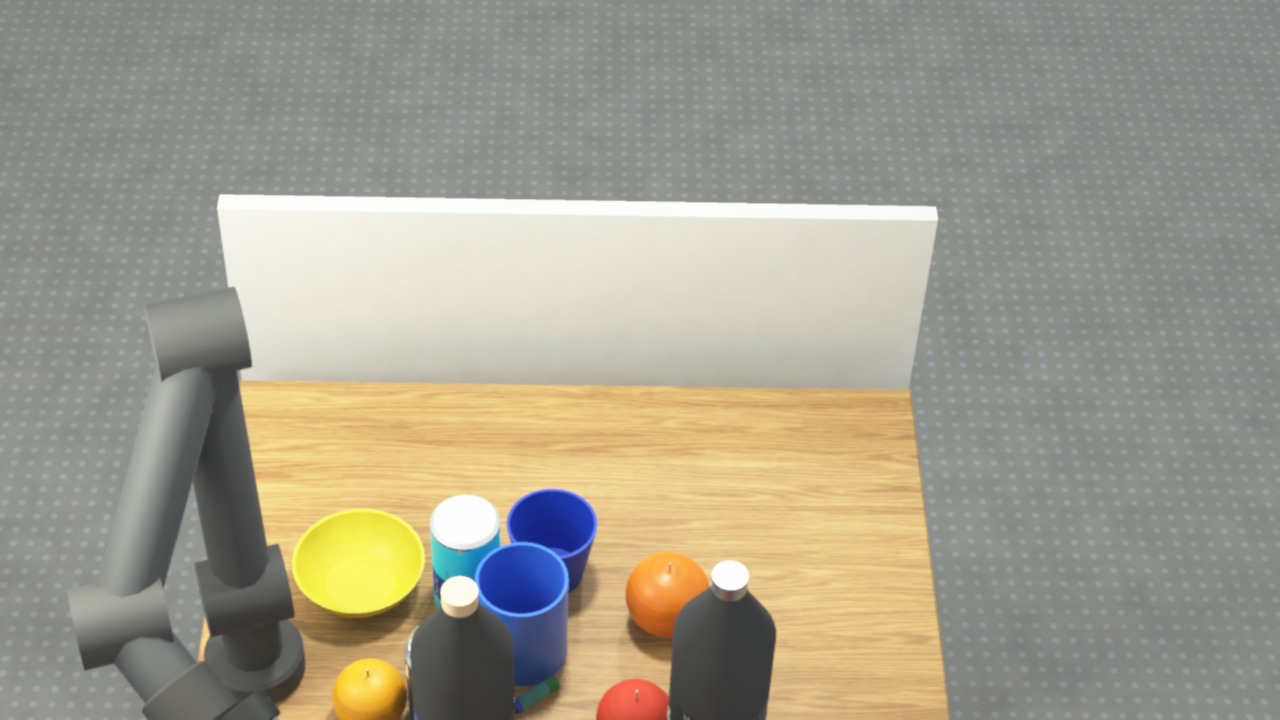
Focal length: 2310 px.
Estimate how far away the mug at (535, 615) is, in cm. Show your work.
Actual size ≈ 13.2 cm
Opposite edges: (504, 545), (559, 669)
Size in pixels = √((559 − 504)² + (669 − 545)²) = 136 px
Distance from the camera = focal length × actual size / size in pixels = 2310 × 13.2 / 136 = 224.2 cm
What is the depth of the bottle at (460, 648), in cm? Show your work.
Actual size ≈ 8.6 cm
Opposite edges: (410, 648), (513, 648)
Size in pixels = 513 − 410 = 103 px
Distance from the camera = focal length × actual size / size in pixels = 2310 × 8.6 / 103 = 192.9 cm
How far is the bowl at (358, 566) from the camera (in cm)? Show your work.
Actual size ≈ 11.0 cm
Opposite edges: (352, 510), (365, 616)
Size in pixels = √((365 − 352)² + (616 − 510)²) = 107 px
Distance from the camera = focal length × actual size / size in pixels = 2310 × 11.0 / 107 = 237.5 cm
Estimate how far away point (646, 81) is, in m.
4.23
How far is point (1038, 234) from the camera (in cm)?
398.2
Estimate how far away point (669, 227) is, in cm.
238.2
